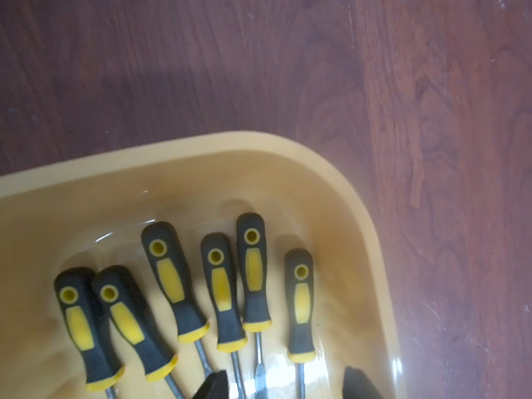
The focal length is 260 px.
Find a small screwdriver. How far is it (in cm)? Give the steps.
Position in the image: (218, 266)
Endpoints: (217, 347), (246, 342)
Size in pixels = √((246 − 217)² + (347 − 342)²) = 29 px
Real size ≈ 1.6 cm
Distance = focal length × real size / size in pixels = 260 × 1.6 / 29 = 14.3 cm
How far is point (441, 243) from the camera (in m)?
0.173
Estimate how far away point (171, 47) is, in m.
0.142
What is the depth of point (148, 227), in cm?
13.2
